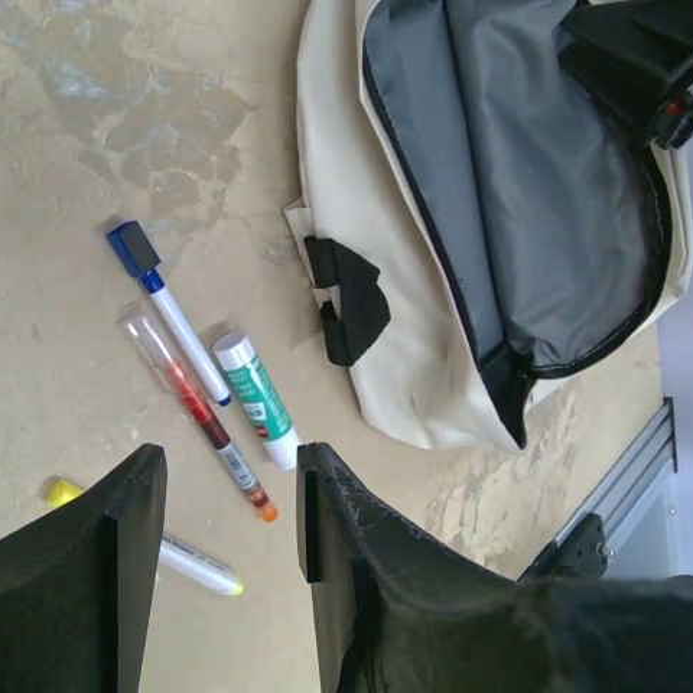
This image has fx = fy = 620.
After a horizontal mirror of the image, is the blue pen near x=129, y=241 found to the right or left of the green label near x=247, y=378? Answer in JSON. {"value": "right"}
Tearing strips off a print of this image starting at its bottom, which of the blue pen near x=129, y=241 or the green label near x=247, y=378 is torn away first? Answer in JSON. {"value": "the green label"}
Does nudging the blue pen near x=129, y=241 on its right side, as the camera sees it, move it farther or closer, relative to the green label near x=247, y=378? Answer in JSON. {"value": "farther"}
